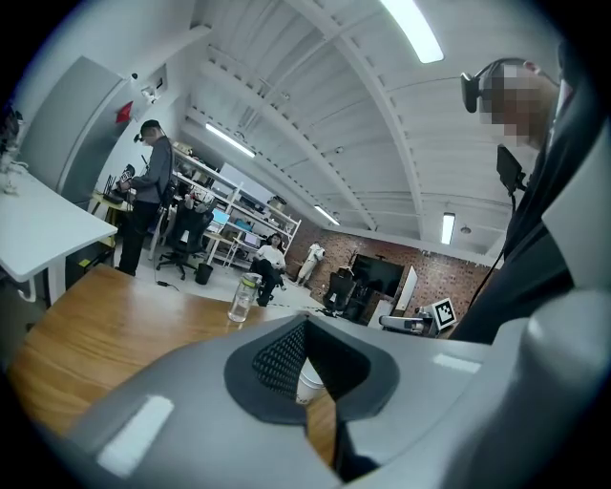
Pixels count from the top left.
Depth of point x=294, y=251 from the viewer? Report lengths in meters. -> I'd estimate 5.842 meters.
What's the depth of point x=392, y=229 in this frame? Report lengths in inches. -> Around 153.0 inches.
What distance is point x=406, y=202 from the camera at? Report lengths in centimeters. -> That's 258.5 centimeters.
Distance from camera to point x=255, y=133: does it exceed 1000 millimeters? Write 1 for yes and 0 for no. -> 1
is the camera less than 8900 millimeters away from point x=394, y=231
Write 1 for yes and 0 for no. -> 1
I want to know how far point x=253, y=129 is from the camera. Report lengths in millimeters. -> 2418 millimeters, roughly.
